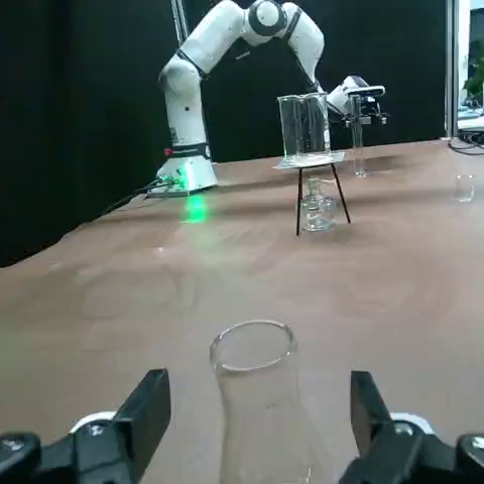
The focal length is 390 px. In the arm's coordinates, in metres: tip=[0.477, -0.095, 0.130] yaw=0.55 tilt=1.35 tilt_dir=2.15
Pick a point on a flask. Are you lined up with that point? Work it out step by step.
Flask: at (255, 403)
Where the gripper would land if it went straight down: below the picture
Offset right in the picture ≈ -0.009 m
Offset up in the picture ≈ 0.020 m
Picture right, in the arm's axes = (cos(yaw), sin(yaw)) = (cos(0.55), sin(0.55)) = (0.853, 0.523)
Picture up, in the arm's axes = (-sin(yaw), cos(yaw)) = (-0.523, 0.853)
Move = offset right × picture right + offset up × picture up = -0.009 × (0.853, 0.523) + 0.020 × (-0.523, 0.853) = (-0.018, 0.012) m
Target = tip + move = (0.477, -0.095) + (-0.018, 0.012) = (0.459, -0.083) m
Length of the move = √((-0.018)² + 0.012²) = 0.022 m
Lined up (within 0.02 m)? 0.022 ≥ 0.02, so no
